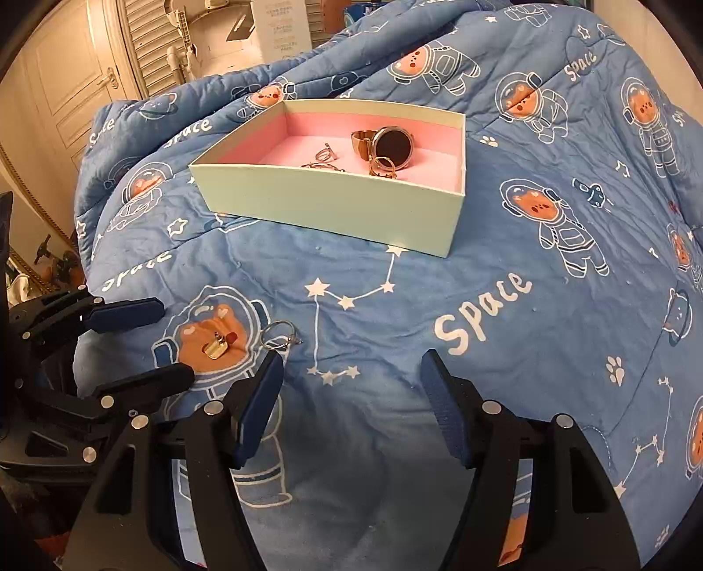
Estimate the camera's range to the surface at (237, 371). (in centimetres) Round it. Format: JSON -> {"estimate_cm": 12}
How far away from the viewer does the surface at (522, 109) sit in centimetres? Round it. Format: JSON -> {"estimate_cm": 23}
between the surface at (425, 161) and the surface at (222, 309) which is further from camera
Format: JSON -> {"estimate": "surface at (425, 161)"}
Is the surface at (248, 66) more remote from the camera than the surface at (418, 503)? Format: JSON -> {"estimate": true}
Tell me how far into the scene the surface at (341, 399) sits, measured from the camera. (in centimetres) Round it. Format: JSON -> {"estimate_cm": 12}
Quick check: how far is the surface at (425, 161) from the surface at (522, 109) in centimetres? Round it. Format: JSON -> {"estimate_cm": 17}
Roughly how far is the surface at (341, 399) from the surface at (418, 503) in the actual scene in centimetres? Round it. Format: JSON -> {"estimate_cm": 6}
